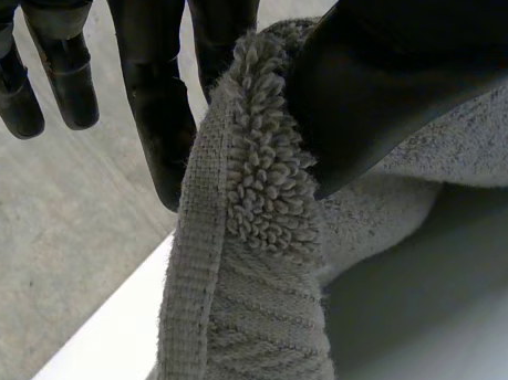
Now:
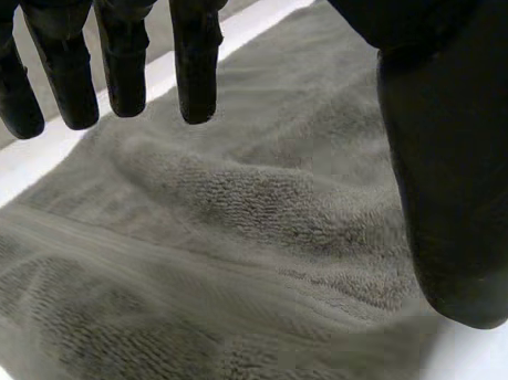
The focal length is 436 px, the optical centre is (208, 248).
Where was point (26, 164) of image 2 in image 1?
[118, 339]
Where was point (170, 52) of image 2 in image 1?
hidden
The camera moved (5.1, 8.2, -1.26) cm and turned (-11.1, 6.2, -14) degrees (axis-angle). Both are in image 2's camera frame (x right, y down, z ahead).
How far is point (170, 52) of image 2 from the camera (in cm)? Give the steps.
In image 1: hidden, so can't triangulate
Depth by eye ≈ 76.1 cm
